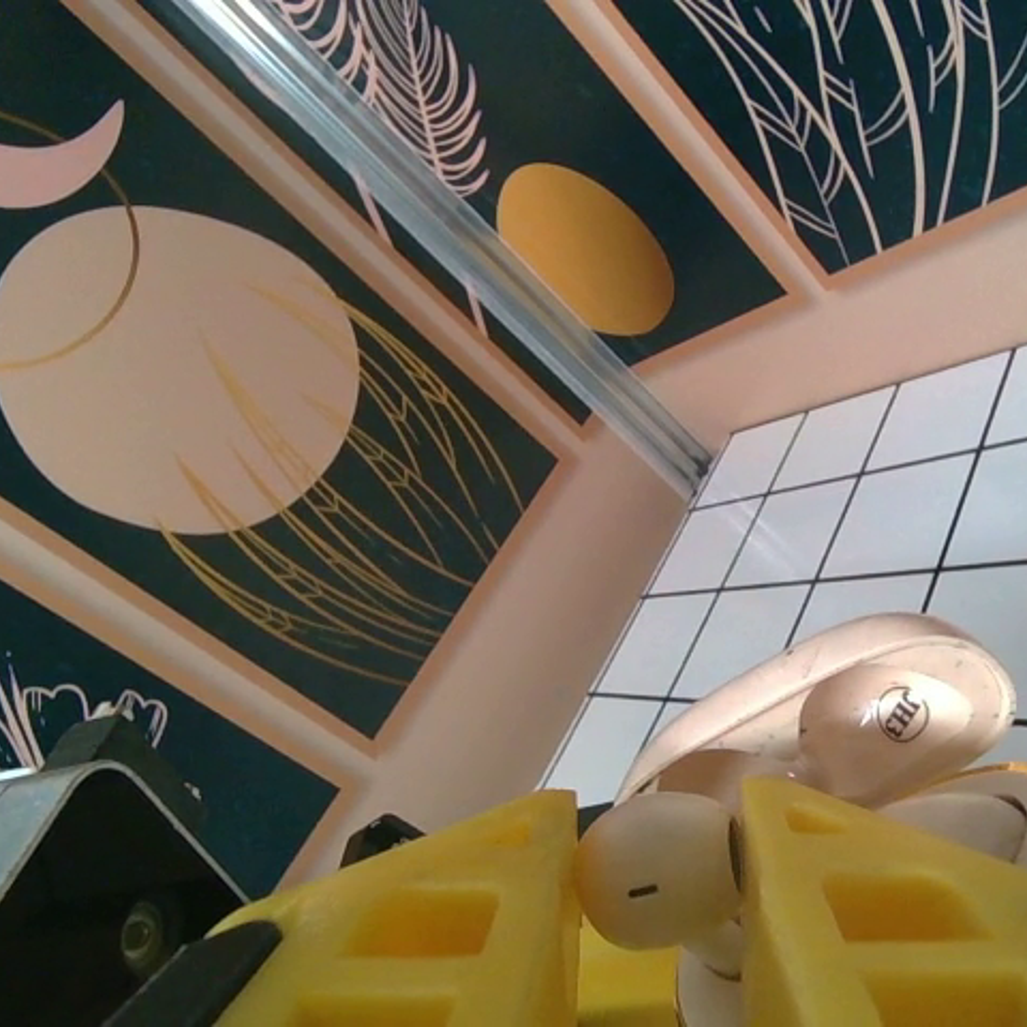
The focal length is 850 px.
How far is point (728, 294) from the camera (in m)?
0.698
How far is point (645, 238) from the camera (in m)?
0.690
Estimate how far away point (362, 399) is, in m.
0.715
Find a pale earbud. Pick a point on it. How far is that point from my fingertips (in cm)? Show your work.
Where the fingertips would meet: pixel (657, 834), depth ≈ 9.3 cm
Pale earbud: pixel (655, 865), depth ≈ 8.6 cm
Ahead = object depth - fingertip depth = 8.6 - 9.3 = -0.7 cm
Right of the fingertips ≈ 0.0 cm
Down from the fingertips ≈ 0.1 cm
Straight-line distance = √(ahead² + right² + down²) = √((-0.7)² + 0.0² + 0.1²) = 0.7 cm
